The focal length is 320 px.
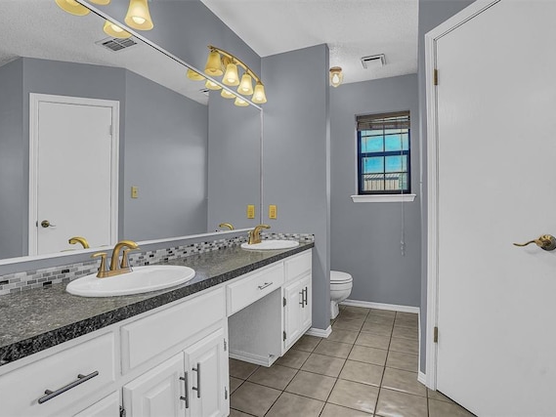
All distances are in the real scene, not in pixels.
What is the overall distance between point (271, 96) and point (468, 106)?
69.3 inches

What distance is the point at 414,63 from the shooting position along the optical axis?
10.3 feet

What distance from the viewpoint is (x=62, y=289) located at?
1229mm

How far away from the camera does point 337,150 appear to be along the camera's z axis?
367 centimetres

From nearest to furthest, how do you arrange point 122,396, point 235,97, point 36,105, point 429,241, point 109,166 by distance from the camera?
1. point 122,396
2. point 36,105
3. point 109,166
4. point 429,241
5. point 235,97

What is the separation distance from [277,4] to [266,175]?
133 cm

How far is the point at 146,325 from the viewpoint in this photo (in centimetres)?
110

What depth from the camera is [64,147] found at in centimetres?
138

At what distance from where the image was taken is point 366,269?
356 cm

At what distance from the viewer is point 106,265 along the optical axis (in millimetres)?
1437

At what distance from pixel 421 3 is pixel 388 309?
2812 millimetres

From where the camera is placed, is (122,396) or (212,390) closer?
(122,396)

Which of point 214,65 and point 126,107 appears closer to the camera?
point 126,107

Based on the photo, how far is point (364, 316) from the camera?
3.27 metres

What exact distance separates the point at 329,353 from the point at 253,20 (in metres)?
2.62

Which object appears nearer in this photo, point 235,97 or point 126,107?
point 126,107

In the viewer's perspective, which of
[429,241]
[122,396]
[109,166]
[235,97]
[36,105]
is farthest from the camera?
[235,97]

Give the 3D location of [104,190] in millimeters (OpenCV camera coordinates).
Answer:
(-823, -83, 1535)

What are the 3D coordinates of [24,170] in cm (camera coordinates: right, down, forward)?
(-100, -15, 128)

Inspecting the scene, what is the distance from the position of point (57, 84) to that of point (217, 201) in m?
1.24

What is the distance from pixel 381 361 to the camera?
232 centimetres

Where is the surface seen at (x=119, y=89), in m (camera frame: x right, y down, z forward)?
(-0.79, -0.59, 1.61)

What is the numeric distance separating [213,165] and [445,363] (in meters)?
1.98
